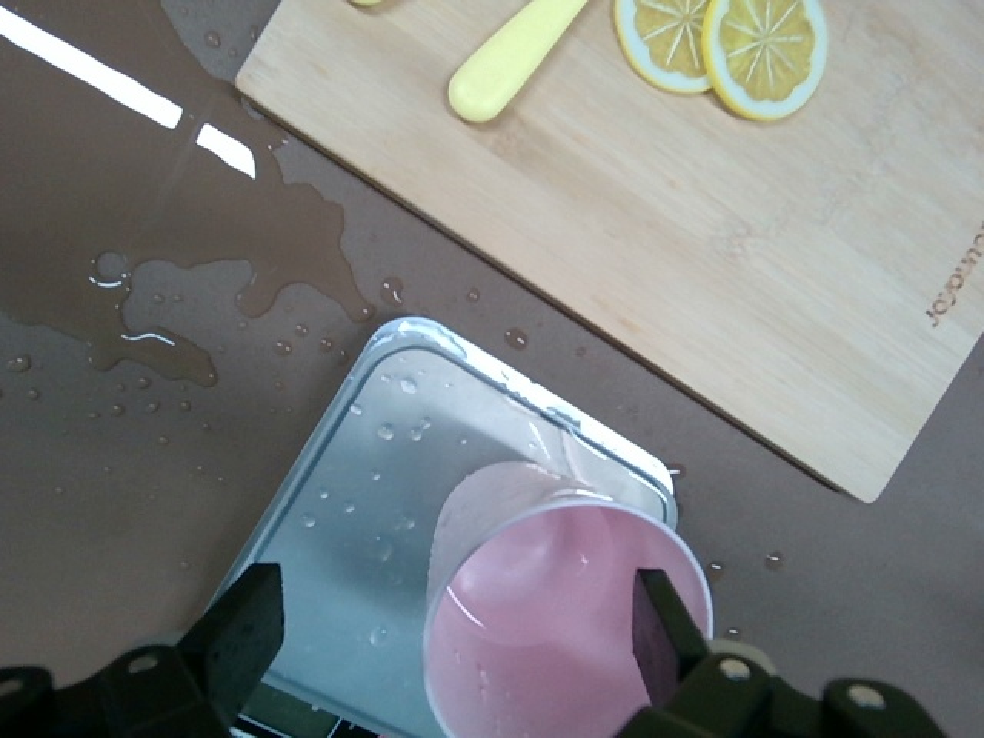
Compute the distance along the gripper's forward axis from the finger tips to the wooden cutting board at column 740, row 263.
4.0 in
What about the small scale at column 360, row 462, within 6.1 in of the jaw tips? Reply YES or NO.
YES
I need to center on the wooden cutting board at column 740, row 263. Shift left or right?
Right
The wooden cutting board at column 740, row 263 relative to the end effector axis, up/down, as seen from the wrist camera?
4.0 in up
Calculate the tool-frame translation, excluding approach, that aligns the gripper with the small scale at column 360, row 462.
1.6 in left; 1.0 in up
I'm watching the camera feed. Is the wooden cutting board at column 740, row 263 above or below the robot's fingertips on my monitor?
Above
